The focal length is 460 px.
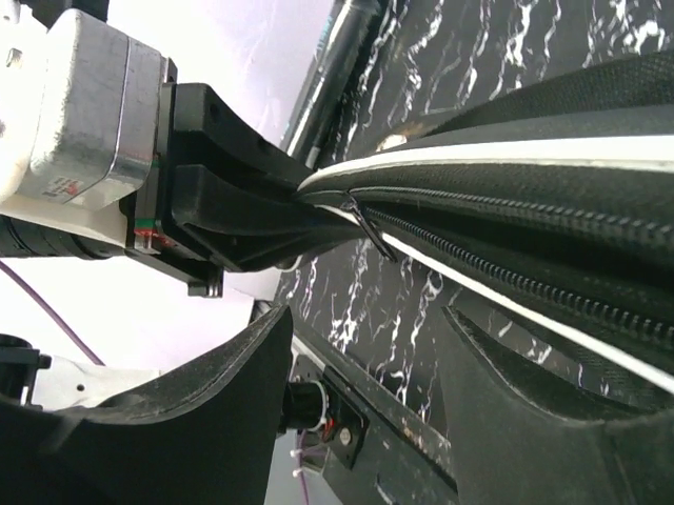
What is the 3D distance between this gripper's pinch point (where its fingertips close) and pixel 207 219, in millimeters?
73

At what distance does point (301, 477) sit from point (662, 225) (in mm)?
664

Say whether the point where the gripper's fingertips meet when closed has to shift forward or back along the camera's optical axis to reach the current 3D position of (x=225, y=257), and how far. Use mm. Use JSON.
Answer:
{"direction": "forward", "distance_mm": 72}

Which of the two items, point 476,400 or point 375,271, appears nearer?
point 476,400

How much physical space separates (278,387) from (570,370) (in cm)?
29.7

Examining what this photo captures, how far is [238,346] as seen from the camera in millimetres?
107

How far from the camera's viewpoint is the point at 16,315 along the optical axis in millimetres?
708

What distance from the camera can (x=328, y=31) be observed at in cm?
69.5

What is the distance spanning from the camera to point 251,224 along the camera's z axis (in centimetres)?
19.7

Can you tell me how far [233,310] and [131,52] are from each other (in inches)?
30.37

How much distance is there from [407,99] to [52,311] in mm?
606

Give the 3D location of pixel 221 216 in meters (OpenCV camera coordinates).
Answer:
(-0.045, -0.014, 0.185)

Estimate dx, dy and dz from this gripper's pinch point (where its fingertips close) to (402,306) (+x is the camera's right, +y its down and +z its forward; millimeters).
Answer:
(68, 41, 374)

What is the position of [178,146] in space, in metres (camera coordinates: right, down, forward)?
(-0.060, -0.041, 0.179)

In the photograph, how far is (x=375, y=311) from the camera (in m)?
0.566

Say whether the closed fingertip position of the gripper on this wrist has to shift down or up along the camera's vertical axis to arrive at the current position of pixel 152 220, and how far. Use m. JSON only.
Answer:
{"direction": "up", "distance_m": 0.033}

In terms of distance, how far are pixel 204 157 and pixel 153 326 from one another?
690mm

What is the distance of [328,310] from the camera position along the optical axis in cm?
66.4

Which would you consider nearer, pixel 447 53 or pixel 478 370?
pixel 478 370

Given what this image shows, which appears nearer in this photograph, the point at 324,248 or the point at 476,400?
the point at 476,400

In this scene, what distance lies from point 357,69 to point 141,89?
650 mm

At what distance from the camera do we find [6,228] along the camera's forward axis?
202mm

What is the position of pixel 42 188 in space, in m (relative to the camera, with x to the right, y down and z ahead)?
(-0.077, -0.017, 0.125)

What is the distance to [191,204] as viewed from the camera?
17.0 cm

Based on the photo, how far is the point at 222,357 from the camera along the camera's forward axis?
100mm

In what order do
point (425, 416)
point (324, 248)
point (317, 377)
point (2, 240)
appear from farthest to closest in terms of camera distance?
point (317, 377) > point (425, 416) > point (324, 248) > point (2, 240)

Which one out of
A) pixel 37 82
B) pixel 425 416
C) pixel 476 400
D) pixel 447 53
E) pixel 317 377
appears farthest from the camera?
pixel 317 377
